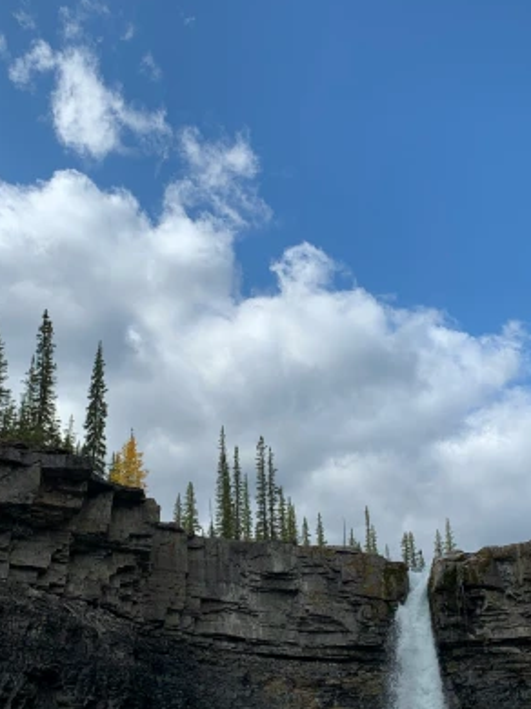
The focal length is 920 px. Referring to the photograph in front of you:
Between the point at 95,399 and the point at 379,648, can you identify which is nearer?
the point at 379,648

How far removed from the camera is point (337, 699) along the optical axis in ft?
140

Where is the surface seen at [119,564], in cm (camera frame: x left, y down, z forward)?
(639, 918, 3989)

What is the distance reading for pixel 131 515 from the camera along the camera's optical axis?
4090cm

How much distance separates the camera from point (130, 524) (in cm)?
4064

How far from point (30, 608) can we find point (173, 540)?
9042 millimetres

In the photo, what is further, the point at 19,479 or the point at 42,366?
the point at 42,366

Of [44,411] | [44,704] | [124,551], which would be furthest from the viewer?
[44,411]

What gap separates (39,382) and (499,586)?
1713 inches

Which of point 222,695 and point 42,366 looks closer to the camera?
point 222,695

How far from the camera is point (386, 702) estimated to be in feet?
141

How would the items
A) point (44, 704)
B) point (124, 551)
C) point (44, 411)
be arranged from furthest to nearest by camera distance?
point (44, 411), point (124, 551), point (44, 704)

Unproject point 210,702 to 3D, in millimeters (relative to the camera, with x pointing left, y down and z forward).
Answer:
(2437, 15262, 39990)

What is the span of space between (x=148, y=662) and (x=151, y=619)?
2137mm

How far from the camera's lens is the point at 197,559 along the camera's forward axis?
43.0 meters

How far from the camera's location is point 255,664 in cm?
4226

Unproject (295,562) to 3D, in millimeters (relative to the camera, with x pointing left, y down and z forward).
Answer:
(-1437, 10086, 44341)

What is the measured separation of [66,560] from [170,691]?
7188 millimetres

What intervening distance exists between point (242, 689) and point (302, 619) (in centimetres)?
441

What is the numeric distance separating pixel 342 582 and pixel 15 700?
57.7 ft

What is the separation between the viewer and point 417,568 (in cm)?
4649

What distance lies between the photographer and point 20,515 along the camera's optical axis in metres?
36.8

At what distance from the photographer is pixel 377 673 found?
43648 millimetres
